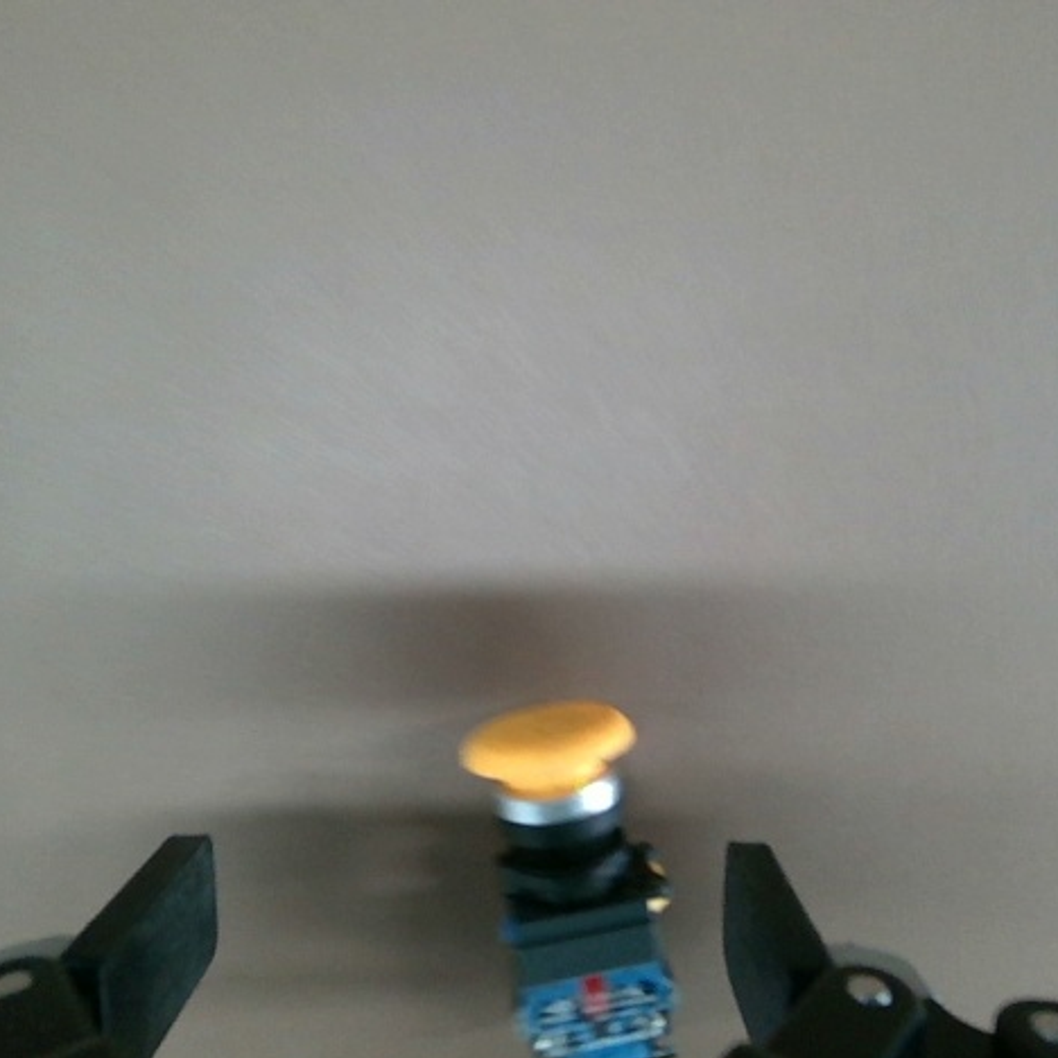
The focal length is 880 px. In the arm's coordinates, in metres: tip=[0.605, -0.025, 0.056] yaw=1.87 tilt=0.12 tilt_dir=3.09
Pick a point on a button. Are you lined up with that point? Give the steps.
Button: pixel (566, 885)
Where the gripper would land: (480, 783)
Gap right in the picture ≈ 0.020 m
Gap up in the picture ≈ -0.020 m
Picture right, in the arm's axes = (cos(yaw), sin(yaw)) = (cos(1.87), sin(1.87)) = (-0.295, 0.956)
Picture up, in the arm's axes = (-sin(yaw), cos(yaw)) = (-0.956, -0.295)
Move = gap right × picture right + gap up × picture up = 0.020 × (-0.295, 0.956) + (-0.020) × (-0.956, -0.295) = (0.013, 0.025) m
Goal = tip + move = (0.605, -0.025) + (0.013, 0.025) = (0.618, 0.000) m
Length of the move = √(0.013² + 0.025²) = 0.028 m
Lined up (within 0.02 m)? 0.028 ≥ 0.02, so no
